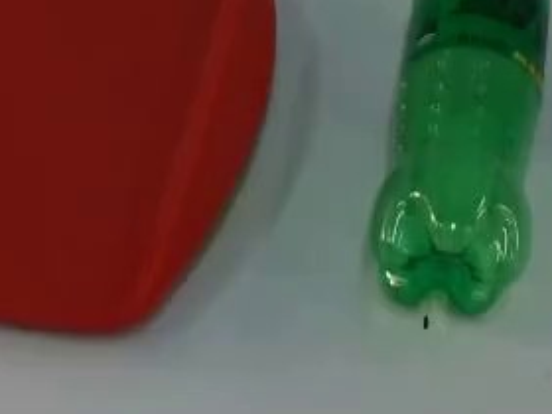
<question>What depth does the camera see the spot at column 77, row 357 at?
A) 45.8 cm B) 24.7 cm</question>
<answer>A</answer>
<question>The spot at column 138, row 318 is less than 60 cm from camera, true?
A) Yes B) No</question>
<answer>A</answer>
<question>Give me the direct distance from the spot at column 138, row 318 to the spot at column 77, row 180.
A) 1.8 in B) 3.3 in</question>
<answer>B</answer>
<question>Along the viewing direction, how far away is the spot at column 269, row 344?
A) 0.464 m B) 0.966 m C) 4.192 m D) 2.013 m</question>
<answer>A</answer>
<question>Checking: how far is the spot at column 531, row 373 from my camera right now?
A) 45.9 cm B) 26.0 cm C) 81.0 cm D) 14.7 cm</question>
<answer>A</answer>
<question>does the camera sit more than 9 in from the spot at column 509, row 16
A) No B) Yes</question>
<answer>B</answer>
